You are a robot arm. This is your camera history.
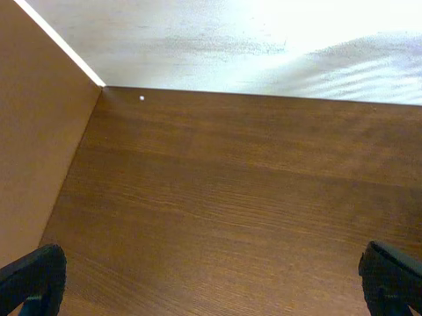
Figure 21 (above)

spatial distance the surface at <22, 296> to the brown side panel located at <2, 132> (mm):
486
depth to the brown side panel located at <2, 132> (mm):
461
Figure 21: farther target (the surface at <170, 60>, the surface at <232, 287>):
surface at <170, 60>
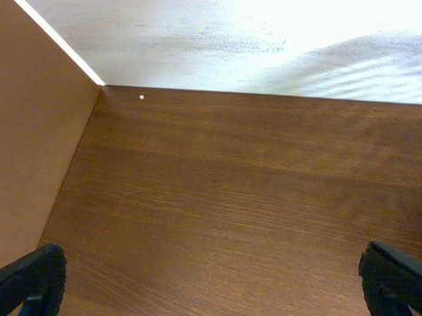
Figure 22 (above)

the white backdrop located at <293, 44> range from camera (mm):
405
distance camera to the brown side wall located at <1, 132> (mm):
460
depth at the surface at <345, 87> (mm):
472
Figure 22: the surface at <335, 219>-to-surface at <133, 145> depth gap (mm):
146
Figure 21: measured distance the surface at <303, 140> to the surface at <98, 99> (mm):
456
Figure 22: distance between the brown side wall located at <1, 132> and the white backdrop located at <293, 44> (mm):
469
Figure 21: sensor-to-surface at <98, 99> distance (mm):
656
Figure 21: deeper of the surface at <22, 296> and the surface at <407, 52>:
surface at <407, 52>
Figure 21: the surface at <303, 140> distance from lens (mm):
497
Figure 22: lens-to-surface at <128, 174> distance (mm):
560
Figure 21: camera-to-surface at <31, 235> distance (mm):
537
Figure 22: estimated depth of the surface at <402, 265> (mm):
76
